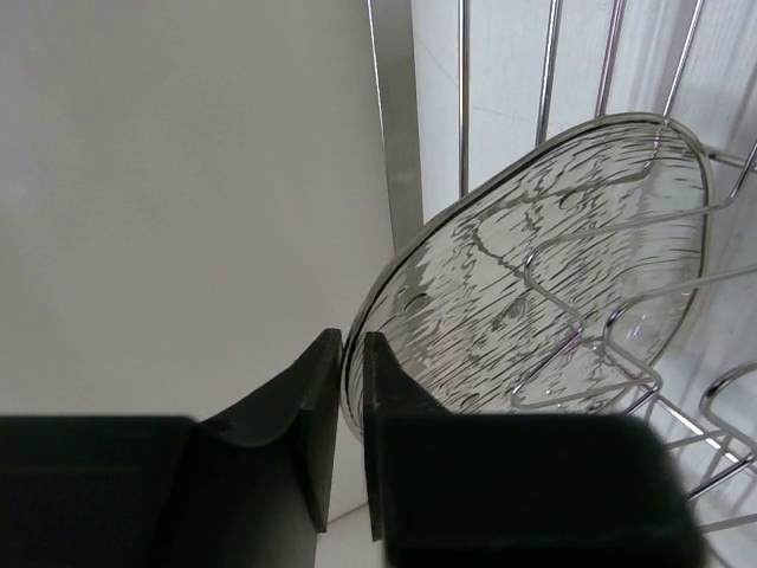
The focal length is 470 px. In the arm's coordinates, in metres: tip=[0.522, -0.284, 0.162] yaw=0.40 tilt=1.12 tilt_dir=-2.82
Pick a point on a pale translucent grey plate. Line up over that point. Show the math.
Pale translucent grey plate: pixel (556, 285)
Where the gripper would land: (437, 308)
Offset right in the image ≈ 0.005 m
Offset up in the image ≈ -0.005 m (as if seen from straight overhead; perspective puts the point's pixel above the landing spot)
Image right, in the arm's axes = (cos(yaw), sin(yaw)) = (cos(0.40), sin(0.40)) = (0.921, 0.389)
Image up, in the arm's axes = (-sin(yaw), cos(yaw)) = (-0.389, 0.921)
Move = offset right * image right + offset up * image up = 0.005 * (0.921, 0.389) + (-0.005) * (-0.389, 0.921) = (0.007, -0.003) m
Goal = tip + move = (0.522, -0.284) + (0.007, -0.003) = (0.529, -0.287) m
Distance to move = sqrt(0.007^2 + (-0.003)^2) = 0.008 m
Lined up before moving (within 0.02 m)? 0.008 < 0.02, so yes
